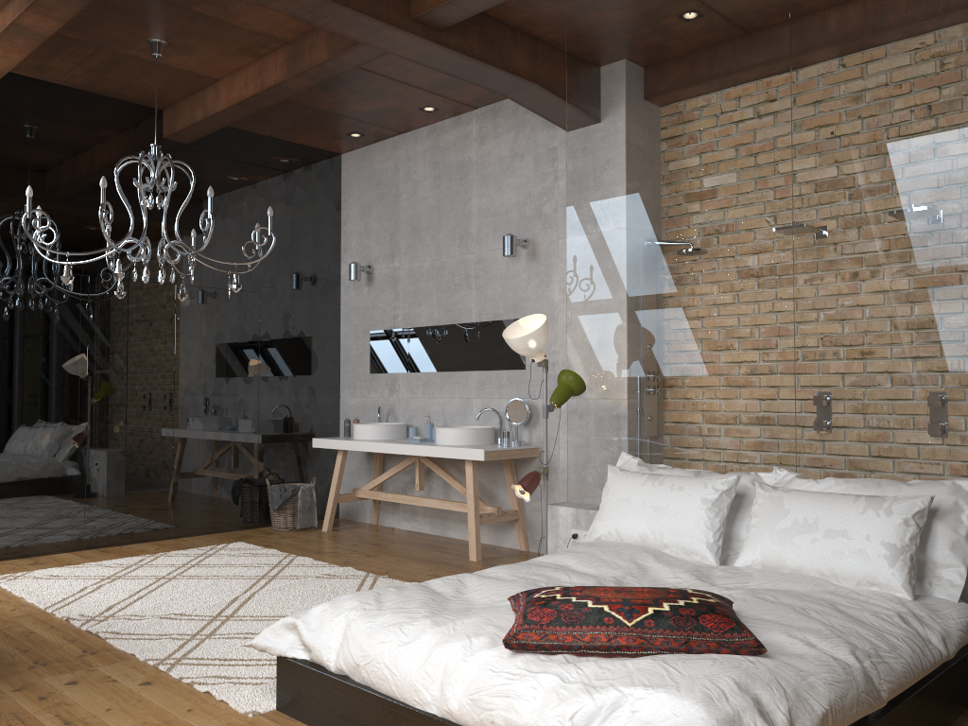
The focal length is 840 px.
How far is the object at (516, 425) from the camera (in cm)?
602.5
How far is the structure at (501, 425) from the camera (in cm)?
616.1
